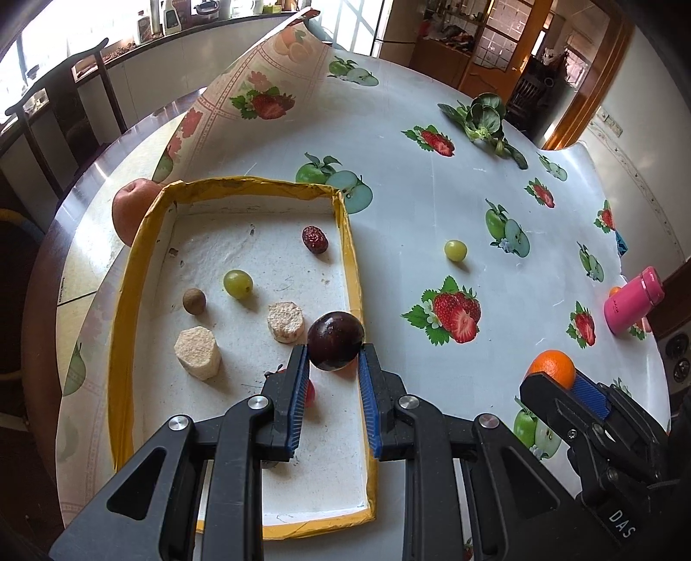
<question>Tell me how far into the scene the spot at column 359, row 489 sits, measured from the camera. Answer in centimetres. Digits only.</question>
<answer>16.2</answer>
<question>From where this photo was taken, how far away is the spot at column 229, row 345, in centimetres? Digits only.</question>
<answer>20.6</answer>
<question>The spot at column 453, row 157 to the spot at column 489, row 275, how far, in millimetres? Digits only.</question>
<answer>191</answer>
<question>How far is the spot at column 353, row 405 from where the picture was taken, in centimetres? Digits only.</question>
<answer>19.6</answer>
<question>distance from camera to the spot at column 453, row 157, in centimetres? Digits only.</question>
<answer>34.0</answer>
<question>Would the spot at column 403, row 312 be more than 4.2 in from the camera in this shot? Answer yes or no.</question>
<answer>yes</answer>
